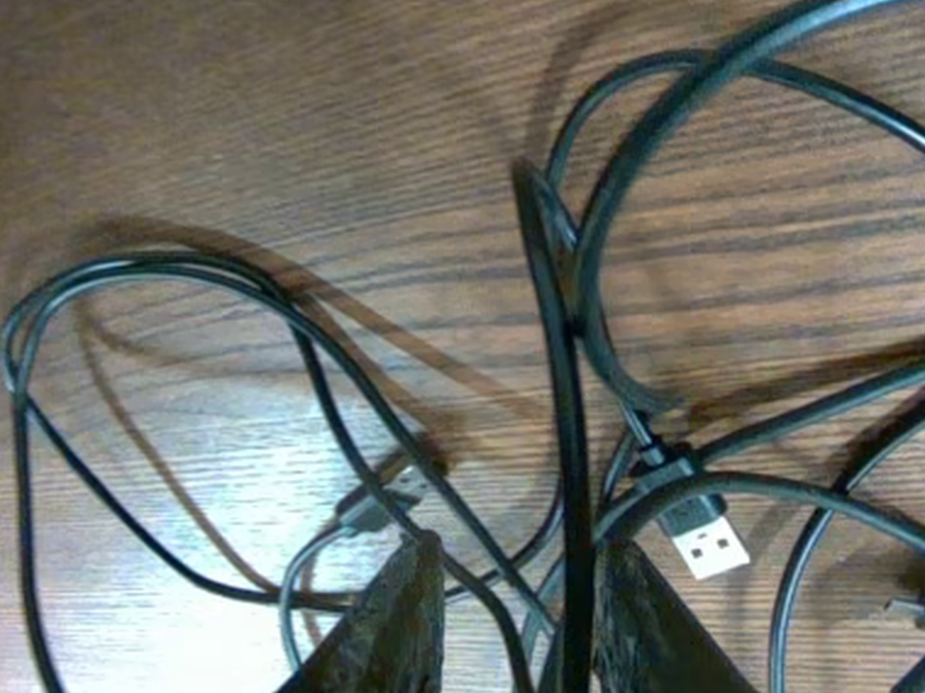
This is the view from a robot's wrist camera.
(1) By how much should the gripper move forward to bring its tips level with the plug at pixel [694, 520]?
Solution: Approximately 6.8 cm.
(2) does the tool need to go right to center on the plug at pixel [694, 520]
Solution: Yes.
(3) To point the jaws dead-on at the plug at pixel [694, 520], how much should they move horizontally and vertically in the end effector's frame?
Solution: 3.7 cm right; 5.1 cm down.
